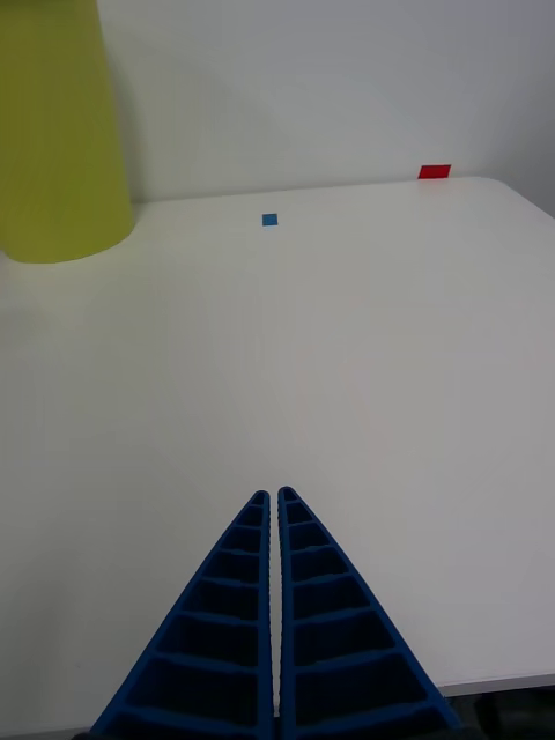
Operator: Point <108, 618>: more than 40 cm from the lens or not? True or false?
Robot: false
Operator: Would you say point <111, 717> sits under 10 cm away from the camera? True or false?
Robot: true
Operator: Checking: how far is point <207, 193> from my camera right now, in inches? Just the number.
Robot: 24.8
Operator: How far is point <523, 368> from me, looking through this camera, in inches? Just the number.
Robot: 12.6
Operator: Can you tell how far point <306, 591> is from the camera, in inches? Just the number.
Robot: 4.2
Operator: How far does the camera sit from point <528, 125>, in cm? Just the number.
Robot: 58.1
